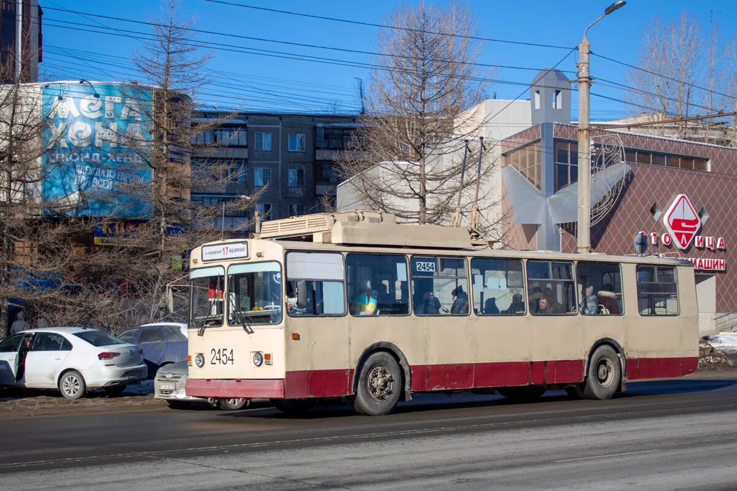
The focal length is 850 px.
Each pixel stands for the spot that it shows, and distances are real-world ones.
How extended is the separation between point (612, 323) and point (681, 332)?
2157mm

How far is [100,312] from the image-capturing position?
27828 millimetres

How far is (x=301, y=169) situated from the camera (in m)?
71.9

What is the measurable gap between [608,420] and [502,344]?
3030 millimetres

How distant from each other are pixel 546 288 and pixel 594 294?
4.56 feet

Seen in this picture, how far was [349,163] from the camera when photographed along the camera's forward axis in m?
31.2

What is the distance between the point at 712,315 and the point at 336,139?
36339mm

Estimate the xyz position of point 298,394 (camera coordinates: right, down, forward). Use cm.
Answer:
(-107, 228, 1294)

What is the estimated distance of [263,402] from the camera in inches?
676

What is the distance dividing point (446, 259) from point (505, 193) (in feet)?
95.3

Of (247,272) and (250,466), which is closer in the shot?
(250,466)

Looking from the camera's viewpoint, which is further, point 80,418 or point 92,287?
point 92,287

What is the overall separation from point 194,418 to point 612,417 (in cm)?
695

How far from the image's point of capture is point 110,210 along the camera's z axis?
34219mm

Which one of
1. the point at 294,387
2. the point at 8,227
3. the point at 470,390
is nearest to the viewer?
the point at 294,387

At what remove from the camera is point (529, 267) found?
1616cm

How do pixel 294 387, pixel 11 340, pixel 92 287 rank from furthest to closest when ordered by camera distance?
1. pixel 92 287
2. pixel 11 340
3. pixel 294 387

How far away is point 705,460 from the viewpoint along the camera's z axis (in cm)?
924

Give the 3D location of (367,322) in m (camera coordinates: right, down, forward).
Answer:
(-0.02, 1.26, 13.88)

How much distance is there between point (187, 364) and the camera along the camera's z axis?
16891 mm

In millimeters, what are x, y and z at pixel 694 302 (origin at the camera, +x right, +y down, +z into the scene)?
(7249, 1275, 18828)

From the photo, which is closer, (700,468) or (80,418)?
(700,468)

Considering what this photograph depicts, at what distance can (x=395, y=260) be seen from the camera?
1439 centimetres
